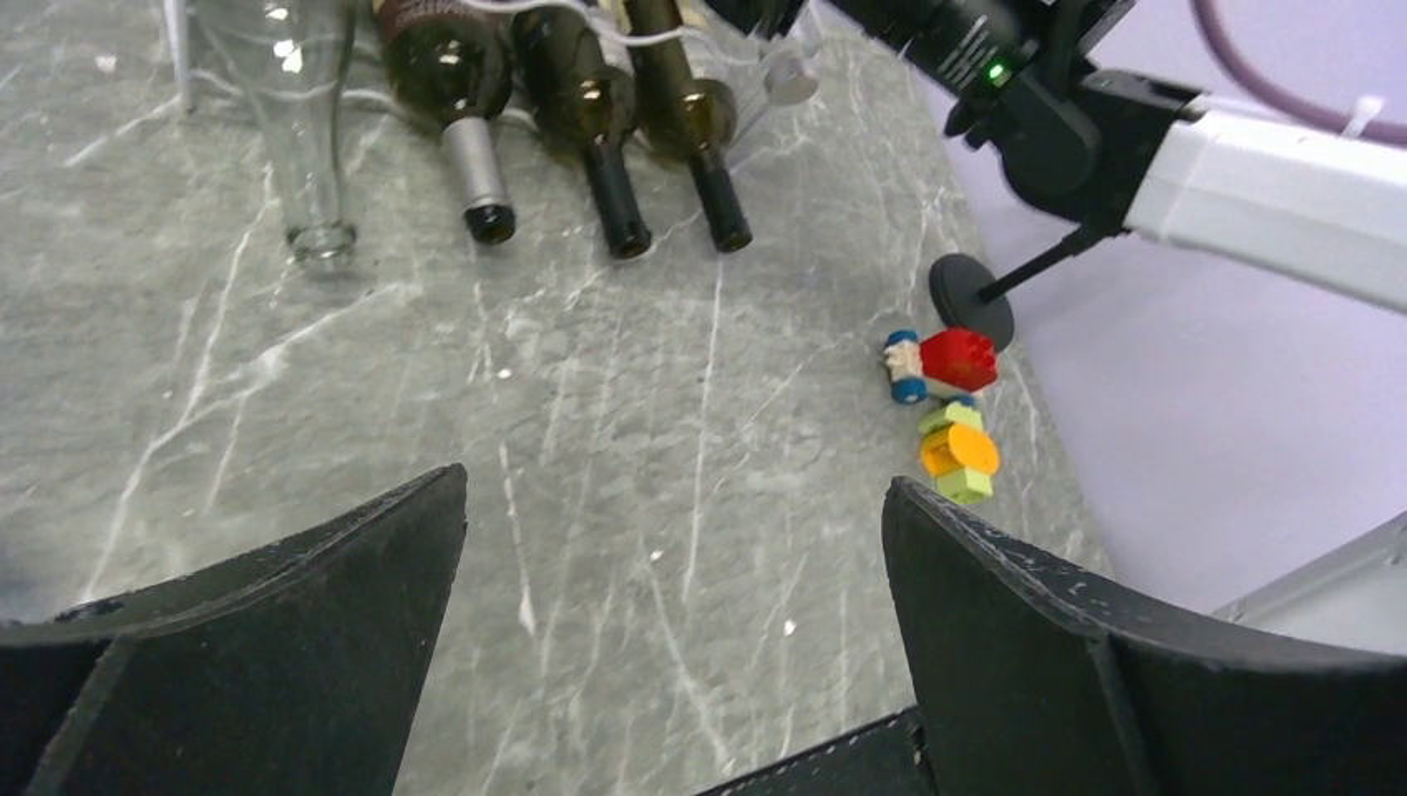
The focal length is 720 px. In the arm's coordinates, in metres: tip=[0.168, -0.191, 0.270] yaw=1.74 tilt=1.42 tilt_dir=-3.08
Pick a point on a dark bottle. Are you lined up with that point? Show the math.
Dark bottle: at (686, 95)
Where the gripper would land if it went straight down: (382, 652)
Error right in the image ≈ 0.110 m
Error up in the image ≈ 0.384 m
Image right, in the arm's axes = (cos(yaw), sin(yaw)) = (cos(1.74), sin(1.74)) = (-0.168, 0.986)
Image up, in the arm's axes = (-sin(yaw), cos(yaw)) = (-0.986, -0.168)
Move = error right * image right + error up * image up = 0.110 * (-0.168, 0.986) + 0.384 * (-0.986, -0.168) = (-0.397, 0.044) m
Goal = tip + move = (0.168, -0.191) + (-0.397, 0.044) = (-0.229, -0.147) m
Distance to move = sqrt((-0.397)^2 + 0.044^2) = 0.399 m
Lined up (within 0.02 m)? 0.399 >= 0.02, so no
